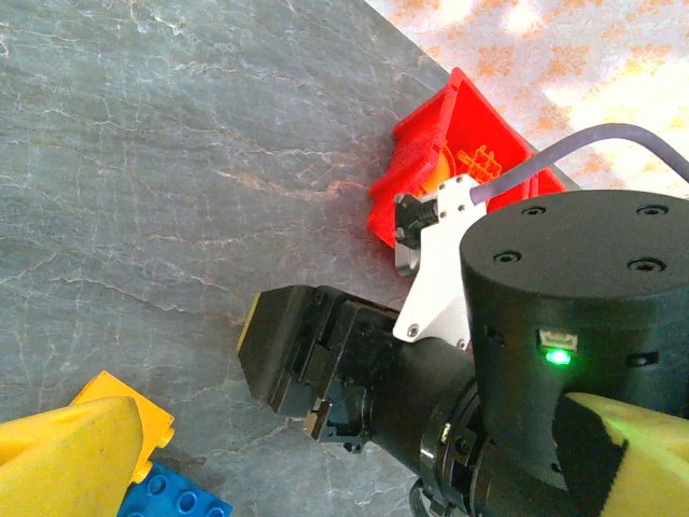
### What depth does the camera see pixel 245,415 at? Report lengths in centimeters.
Around 24.4 cm

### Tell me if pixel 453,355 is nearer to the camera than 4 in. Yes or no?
No

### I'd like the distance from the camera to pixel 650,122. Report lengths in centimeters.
Around 62.6 cm

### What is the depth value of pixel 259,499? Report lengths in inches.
Around 9.2 in

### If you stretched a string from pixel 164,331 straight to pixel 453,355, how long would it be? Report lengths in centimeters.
Around 15.6 cm

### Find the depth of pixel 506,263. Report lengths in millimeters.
Around 98 mm

